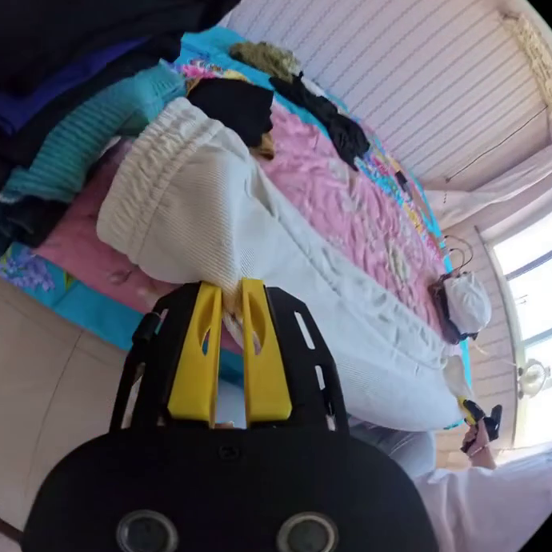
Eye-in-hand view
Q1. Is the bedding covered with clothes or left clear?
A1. It is partly covered, with several pieces of clothing lying on it.

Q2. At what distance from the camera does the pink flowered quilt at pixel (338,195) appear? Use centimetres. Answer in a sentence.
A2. I'd say 70 cm.

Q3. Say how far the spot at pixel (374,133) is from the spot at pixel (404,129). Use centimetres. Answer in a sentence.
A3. It comes to 31 cm.

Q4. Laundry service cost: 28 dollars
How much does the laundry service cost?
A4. The laundry service costs 28 dollars.

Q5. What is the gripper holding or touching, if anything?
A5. The gripper is pinching the edge of a white garment.

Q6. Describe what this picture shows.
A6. A gripper with yellow fingers holds a white garment over a bed with pink and blue floral bedding and scattered clothes, in a room with a bright window.

